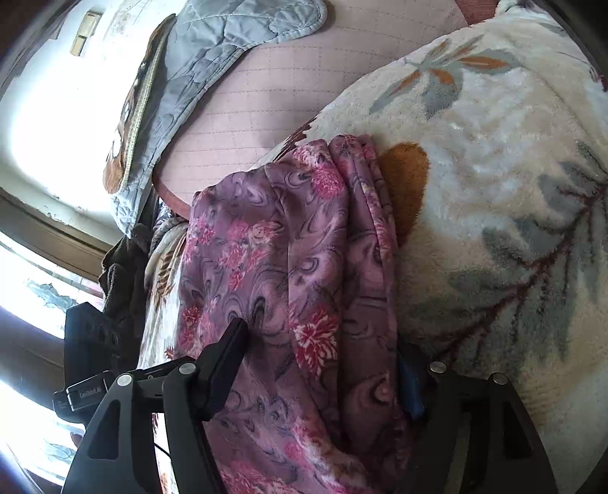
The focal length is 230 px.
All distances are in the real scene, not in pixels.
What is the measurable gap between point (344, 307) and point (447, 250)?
4.8 centimetres

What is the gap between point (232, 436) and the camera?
9.7 cm

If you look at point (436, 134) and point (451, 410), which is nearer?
point (451, 410)

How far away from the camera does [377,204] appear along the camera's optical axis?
4.16 inches

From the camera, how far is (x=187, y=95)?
0.228 meters

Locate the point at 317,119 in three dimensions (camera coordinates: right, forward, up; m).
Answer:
(0.012, 0.238, 0.164)

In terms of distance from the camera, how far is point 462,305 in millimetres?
70

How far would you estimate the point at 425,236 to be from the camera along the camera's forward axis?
0.293 ft

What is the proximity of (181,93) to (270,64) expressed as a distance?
0.126 meters

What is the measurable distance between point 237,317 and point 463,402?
0.374 feet

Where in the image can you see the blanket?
[502, 182]

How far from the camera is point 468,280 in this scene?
0.226ft

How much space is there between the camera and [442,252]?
0.265 feet

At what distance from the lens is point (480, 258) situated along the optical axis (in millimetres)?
67

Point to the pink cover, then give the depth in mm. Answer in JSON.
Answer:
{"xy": [304, 87], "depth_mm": 247}

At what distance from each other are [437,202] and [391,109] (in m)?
0.100

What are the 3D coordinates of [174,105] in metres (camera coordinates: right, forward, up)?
(-0.184, 0.232, 0.214)

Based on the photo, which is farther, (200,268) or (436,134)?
(200,268)

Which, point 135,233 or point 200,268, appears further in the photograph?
point 135,233
